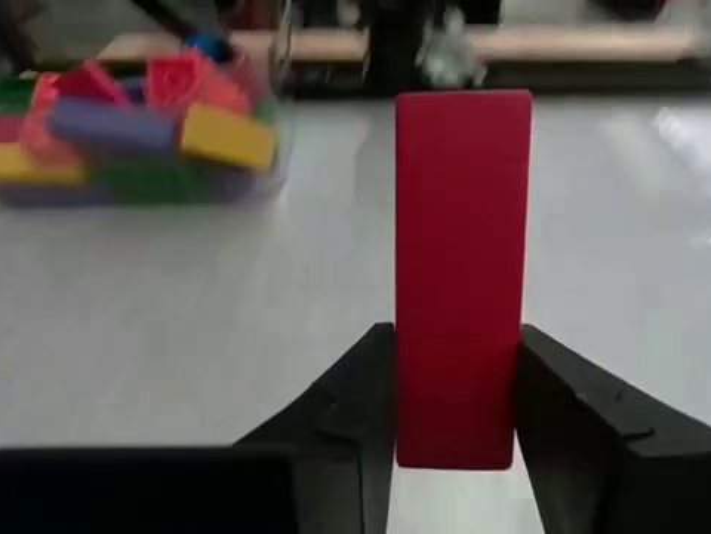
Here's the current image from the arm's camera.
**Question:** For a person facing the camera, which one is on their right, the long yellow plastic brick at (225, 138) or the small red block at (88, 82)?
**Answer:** the small red block

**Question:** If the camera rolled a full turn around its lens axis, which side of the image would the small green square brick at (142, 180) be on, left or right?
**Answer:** left

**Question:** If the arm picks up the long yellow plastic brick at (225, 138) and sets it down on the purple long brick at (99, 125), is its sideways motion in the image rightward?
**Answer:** no

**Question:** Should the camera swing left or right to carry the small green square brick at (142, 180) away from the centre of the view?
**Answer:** right

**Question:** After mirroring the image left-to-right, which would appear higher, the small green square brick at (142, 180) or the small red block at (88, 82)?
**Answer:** the small red block

